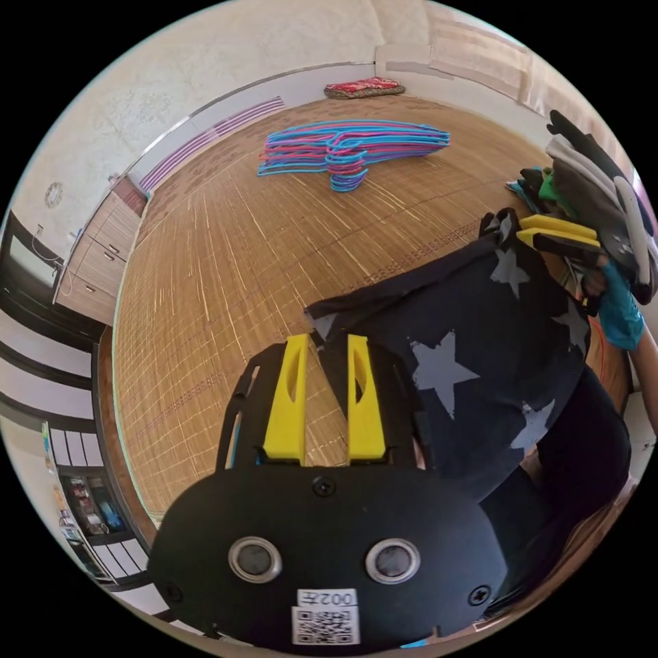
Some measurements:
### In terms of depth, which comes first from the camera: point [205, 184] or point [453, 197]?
point [453, 197]

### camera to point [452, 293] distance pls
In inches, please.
8.3

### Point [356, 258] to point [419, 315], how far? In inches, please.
5.1

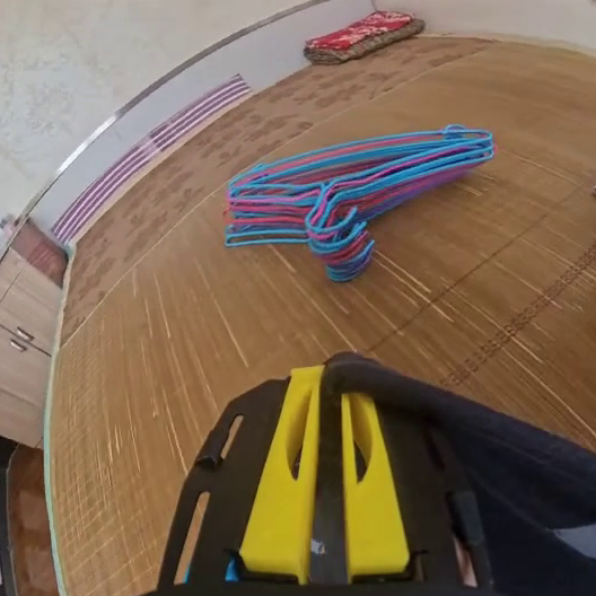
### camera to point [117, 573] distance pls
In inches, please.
13.0

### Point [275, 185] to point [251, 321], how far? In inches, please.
9.0

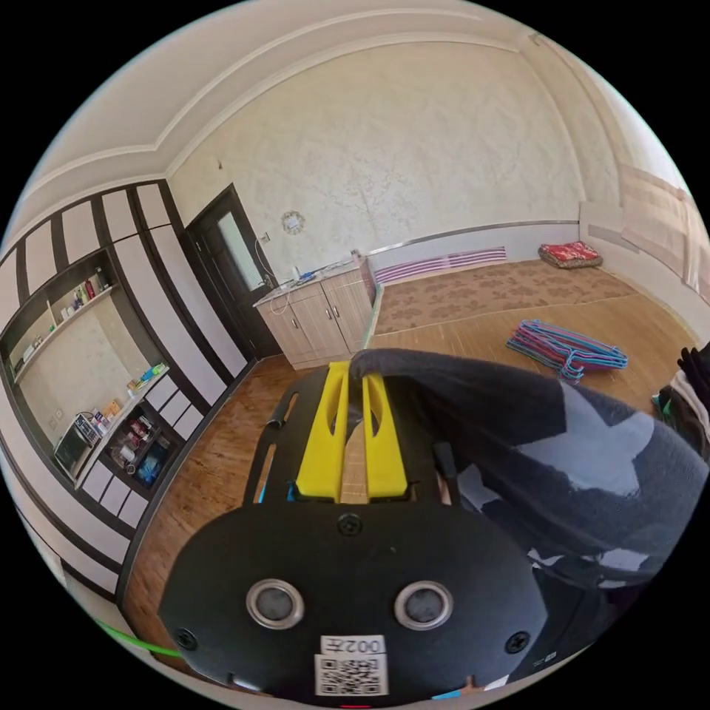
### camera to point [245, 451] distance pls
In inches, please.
61.6

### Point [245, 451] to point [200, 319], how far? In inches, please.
69.4

